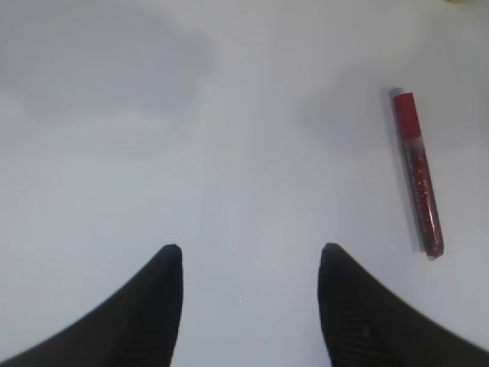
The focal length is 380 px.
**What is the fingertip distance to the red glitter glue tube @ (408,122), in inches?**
7.9 inches.

